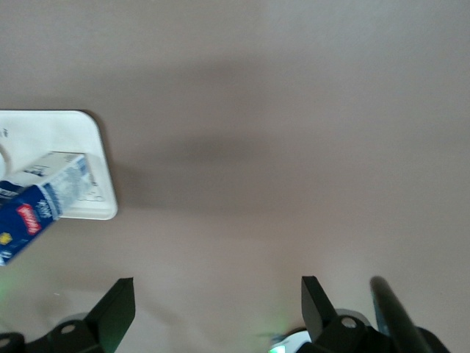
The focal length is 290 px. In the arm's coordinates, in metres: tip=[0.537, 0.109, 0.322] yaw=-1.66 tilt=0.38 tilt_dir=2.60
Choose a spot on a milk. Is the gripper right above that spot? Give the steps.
Milk: at (32, 206)
Spot straight below the gripper: (262, 126)
Error right in the image ≈ -0.316 m
Error up in the image ≈ -0.089 m
Image right, in the arm's axes = (cos(yaw), sin(yaw)) = (cos(-1.66), sin(-1.66)) = (-0.089, -0.996)
Image up, in the arm's axes = (-sin(yaw), cos(yaw)) = (0.996, -0.089)
Move = error right · image right + error up · image up = -0.316 · (-0.089, -0.996) + (-0.089) · (0.996, -0.089) = (-0.061, 0.323) m
New position = tip + move = (0.537, 0.109) + (-0.061, 0.323) = (0.476, 0.432) m
Length of the move = √((-0.061)² + 0.323²) = 0.329 m
Lined up (within 0.02 m)? 0.329 ≥ 0.02, so no
